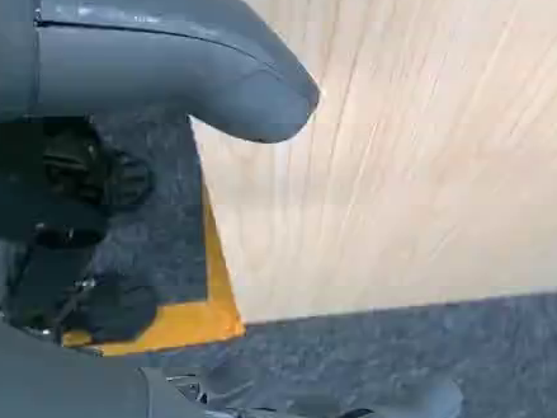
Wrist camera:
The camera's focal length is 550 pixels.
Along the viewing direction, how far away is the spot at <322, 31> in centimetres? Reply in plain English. 25.8 centimeters or so.
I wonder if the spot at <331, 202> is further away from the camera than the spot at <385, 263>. No.
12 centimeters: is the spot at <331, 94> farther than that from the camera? Yes.
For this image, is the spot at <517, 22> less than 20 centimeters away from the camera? No.
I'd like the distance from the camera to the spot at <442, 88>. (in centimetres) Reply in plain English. 30.3 centimeters, roughly.
